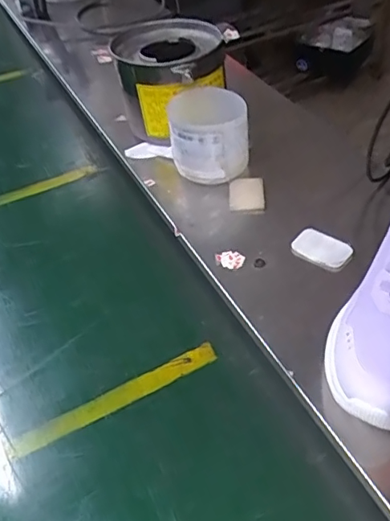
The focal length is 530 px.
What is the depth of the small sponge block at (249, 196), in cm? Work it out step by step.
Edge pixels: (228, 194), (264, 194)
Physical span ≈ 4.2 cm
Apparent span = 264 - 228 = 36 px
Distance from the camera = focal length * physical span / apparent span = 530 * 4.2 / 36 = 61.8 cm
